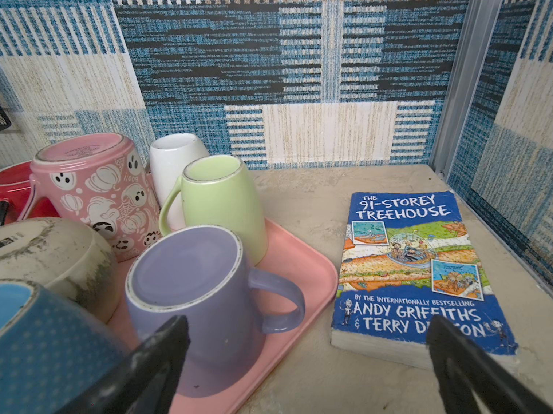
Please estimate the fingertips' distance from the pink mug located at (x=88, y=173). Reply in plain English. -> Measured at the fingertips, my distance to the pink mug located at (x=88, y=173) is 25.7 cm.
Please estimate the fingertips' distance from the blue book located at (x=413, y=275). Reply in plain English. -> Measured at the fingertips, my distance to the blue book located at (x=413, y=275) is 16.9 cm.
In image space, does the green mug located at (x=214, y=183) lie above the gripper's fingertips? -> Yes.
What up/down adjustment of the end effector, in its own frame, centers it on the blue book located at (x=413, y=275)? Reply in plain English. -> The up/down move of the end effector in its own frame that lines it up with the blue book located at (x=413, y=275) is 8.1 cm down.
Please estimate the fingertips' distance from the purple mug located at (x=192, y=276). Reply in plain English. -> Measured at the fingertips, my distance to the purple mug located at (x=192, y=276) is 10.1 cm.
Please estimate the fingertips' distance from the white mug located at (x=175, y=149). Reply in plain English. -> Measured at the fingertips, my distance to the white mug located at (x=175, y=149) is 26.2 cm.
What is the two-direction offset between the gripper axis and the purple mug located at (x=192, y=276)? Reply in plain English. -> To line the gripper up with the purple mug located at (x=192, y=276) in its own frame, it should move 7.5 cm left and 3.1 cm down.
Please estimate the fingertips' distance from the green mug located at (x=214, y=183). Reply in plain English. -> Measured at the fingertips, my distance to the green mug located at (x=214, y=183) is 15.9 cm.
